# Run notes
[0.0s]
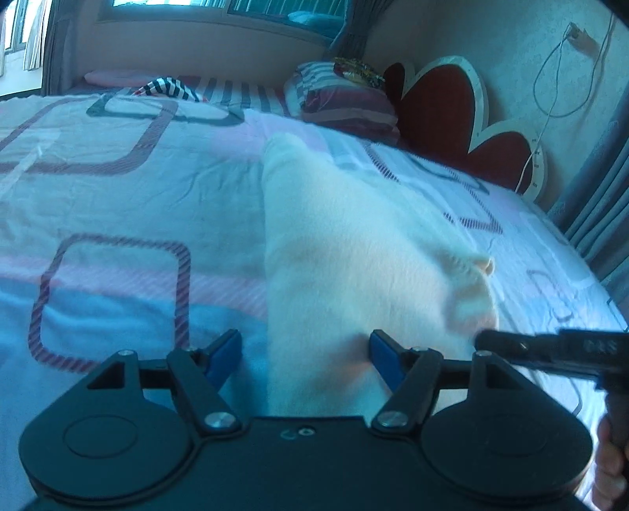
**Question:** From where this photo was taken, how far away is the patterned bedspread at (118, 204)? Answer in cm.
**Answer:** 21

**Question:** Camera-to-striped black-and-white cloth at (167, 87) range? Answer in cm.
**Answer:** 71

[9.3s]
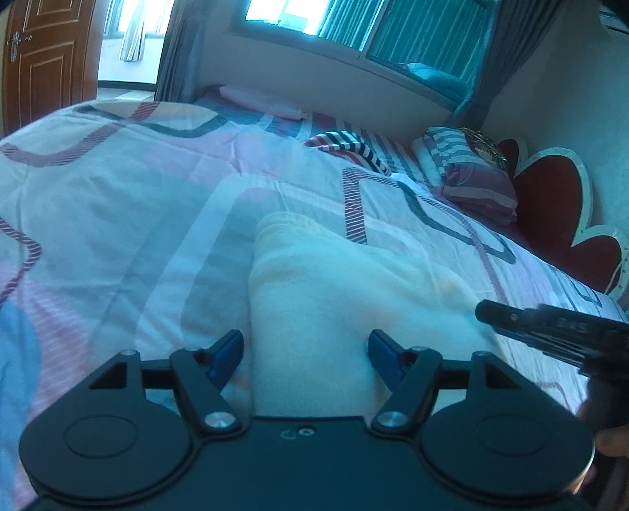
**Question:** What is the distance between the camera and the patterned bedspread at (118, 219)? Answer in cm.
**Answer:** 20

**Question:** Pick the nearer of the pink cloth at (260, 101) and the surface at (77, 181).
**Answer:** surface at (77, 181)

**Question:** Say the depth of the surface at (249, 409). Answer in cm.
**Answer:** 14

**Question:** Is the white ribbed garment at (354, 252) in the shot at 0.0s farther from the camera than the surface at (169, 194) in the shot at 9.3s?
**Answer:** no

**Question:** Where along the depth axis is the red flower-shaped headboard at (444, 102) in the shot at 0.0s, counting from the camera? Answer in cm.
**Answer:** 119

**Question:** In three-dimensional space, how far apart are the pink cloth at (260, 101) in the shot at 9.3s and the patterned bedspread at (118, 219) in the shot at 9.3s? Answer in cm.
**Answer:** 147

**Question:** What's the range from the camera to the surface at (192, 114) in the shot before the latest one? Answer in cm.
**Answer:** 36

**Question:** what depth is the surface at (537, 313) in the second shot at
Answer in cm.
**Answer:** 14

